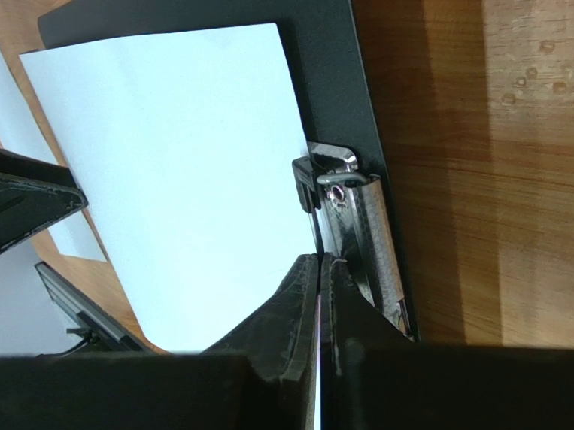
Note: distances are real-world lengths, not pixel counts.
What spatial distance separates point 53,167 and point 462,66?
343 millimetres

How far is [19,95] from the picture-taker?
0.457 meters

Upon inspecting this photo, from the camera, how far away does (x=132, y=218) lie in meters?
0.347

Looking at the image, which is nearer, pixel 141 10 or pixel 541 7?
pixel 541 7

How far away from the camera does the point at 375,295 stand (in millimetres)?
146

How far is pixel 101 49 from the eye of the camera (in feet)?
0.886

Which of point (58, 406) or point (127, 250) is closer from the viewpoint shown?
point (58, 406)

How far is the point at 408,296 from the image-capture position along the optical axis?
153 mm

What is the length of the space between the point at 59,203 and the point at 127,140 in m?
0.074

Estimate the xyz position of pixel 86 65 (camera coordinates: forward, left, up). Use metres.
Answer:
(0.295, 0.119, 0.089)

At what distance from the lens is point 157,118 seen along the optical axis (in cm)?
25.2

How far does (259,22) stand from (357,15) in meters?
0.041

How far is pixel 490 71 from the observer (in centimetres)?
11.6

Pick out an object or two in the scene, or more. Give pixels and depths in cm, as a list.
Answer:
- flat black board (329, 64): 14.6 cm

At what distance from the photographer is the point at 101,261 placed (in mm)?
510

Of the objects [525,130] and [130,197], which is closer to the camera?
[525,130]

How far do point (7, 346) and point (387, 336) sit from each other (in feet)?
3.187

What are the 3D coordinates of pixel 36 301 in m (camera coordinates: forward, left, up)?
(0.902, 0.450, -0.156)
